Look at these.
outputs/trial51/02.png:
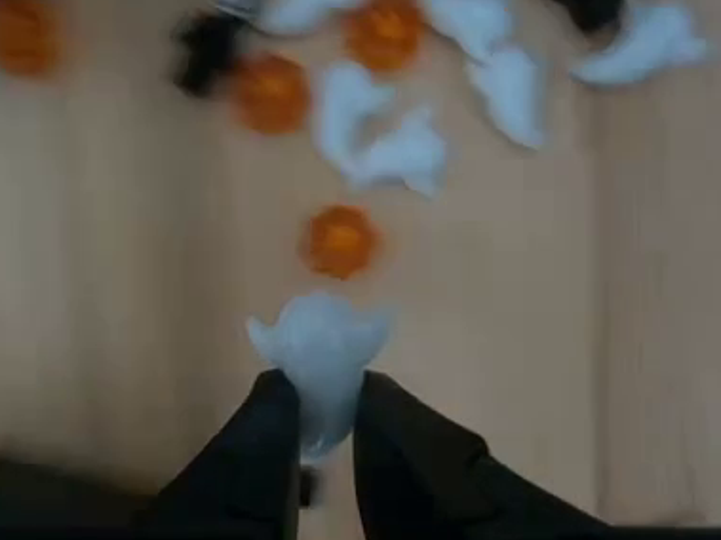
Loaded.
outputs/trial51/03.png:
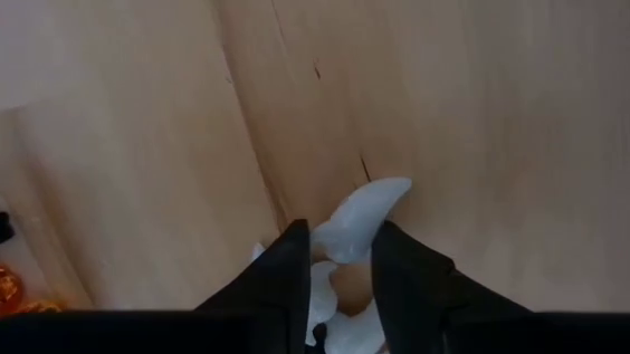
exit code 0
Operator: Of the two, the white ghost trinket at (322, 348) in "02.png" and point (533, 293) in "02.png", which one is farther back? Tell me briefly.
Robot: Probably point (533, 293) in "02.png".
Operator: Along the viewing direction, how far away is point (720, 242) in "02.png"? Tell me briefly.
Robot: Approximately 20.6 centimeters.
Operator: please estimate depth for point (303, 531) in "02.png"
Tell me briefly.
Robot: Point (303, 531) in "02.png" sits about 20.4 centimeters away.
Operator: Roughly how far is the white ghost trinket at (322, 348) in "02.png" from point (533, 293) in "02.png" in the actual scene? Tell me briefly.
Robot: Close to 11.8 centimeters.
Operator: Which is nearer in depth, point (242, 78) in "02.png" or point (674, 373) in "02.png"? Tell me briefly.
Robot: Should be point (242, 78) in "02.png".
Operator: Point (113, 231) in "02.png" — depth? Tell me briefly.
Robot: It's 18.6 centimeters away.
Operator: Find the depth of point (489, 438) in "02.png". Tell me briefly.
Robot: I'd say 20.7 centimeters.
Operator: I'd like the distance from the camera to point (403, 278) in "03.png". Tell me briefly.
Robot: It's roughly 7.9 centimeters from the lens.
